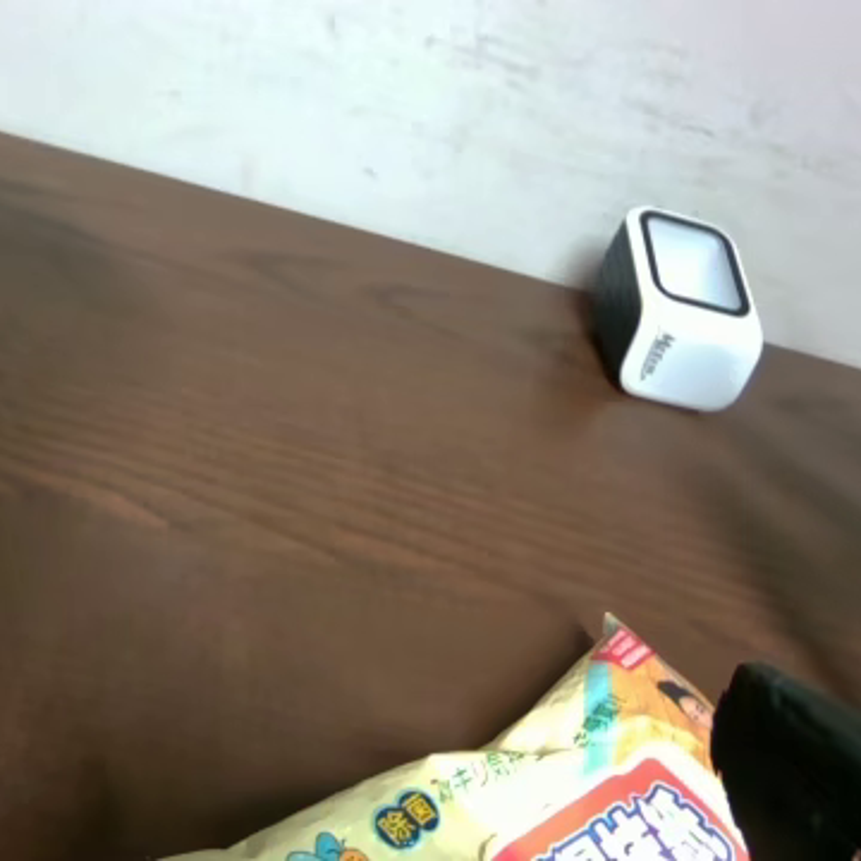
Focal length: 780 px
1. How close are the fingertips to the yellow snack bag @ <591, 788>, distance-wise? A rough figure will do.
6 inches
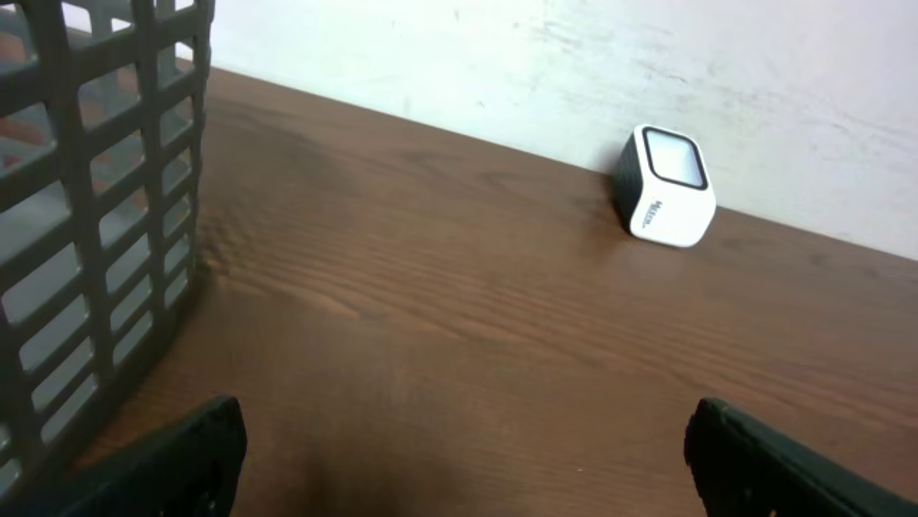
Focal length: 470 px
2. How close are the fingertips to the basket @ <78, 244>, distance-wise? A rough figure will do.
5 inches
